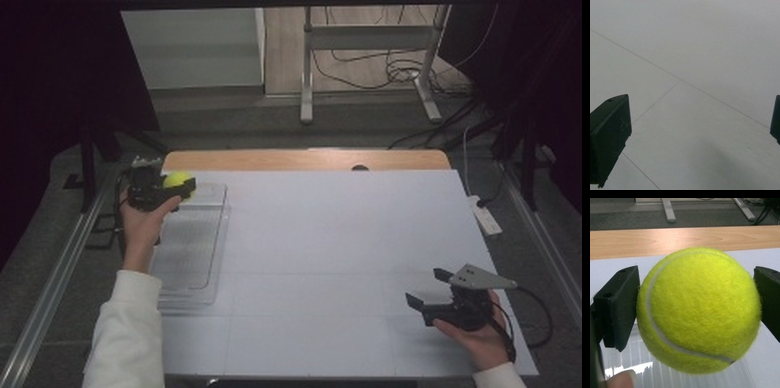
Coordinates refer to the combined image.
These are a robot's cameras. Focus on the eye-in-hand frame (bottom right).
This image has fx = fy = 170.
- the tennis ball at pixel (698,310) depth estimate (cm): 6
- deeper of pixel (728,275) and pixel (747,218): pixel (747,218)
- farther target (pixel (615,291), pixel (766,219)): pixel (766,219)
- more remote of pixel (654,208) and pixel (674,359): pixel (654,208)
- the tennis ball at pixel (698,310) / pixel (647,257) distance (cm): 25
